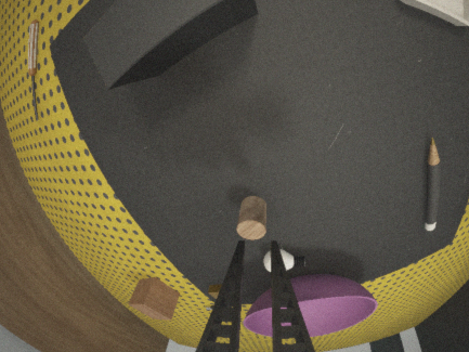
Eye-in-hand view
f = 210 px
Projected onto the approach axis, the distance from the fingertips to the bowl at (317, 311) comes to 0.03 m.
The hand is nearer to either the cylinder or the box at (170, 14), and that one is the cylinder.
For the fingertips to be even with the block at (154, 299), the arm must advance 0.03 m.
